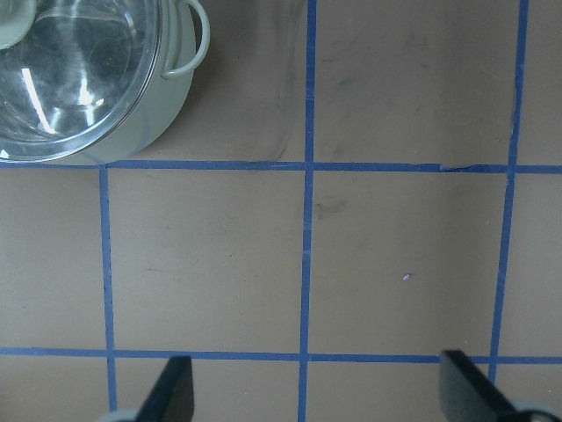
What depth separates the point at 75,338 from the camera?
51.0 cm

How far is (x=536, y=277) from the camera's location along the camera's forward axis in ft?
1.612

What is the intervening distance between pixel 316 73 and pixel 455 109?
164 millimetres

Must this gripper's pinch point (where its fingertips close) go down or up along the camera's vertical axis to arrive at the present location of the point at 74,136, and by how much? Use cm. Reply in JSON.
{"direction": "up", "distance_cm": 12.1}

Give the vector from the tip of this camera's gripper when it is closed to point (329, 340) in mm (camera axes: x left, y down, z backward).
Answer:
(-43, 105, -346)

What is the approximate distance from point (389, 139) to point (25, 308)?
49.3 cm

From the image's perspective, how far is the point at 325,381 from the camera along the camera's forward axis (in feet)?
1.688

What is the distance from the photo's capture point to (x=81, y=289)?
0.501 meters

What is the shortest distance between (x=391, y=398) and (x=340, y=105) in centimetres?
37.0

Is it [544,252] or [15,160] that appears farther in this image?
[544,252]

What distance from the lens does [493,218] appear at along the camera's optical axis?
0.482 meters

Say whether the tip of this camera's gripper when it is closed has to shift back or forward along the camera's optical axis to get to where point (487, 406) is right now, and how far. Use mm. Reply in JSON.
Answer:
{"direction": "back", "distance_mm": 50}

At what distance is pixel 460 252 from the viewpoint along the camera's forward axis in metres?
0.488

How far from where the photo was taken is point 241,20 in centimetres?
45.3

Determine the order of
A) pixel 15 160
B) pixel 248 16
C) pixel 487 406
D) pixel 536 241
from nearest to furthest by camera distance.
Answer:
pixel 487 406
pixel 15 160
pixel 248 16
pixel 536 241

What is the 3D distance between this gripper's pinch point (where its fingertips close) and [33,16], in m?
0.317

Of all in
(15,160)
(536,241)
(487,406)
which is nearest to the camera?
(487,406)

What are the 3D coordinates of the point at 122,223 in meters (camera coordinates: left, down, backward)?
(0.197, 0.018, -0.488)

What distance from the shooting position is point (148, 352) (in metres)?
0.512

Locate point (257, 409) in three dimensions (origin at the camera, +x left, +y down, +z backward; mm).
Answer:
(37, 258, -521)

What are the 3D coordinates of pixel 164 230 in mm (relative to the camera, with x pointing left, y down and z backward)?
(147, 27, -489)

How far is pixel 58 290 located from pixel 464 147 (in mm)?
519

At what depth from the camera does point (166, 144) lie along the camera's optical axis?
47.4cm

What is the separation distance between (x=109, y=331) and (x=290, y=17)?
43.6cm

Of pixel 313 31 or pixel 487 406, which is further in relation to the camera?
pixel 313 31

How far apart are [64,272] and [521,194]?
558 mm

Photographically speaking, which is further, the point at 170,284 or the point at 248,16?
the point at 170,284
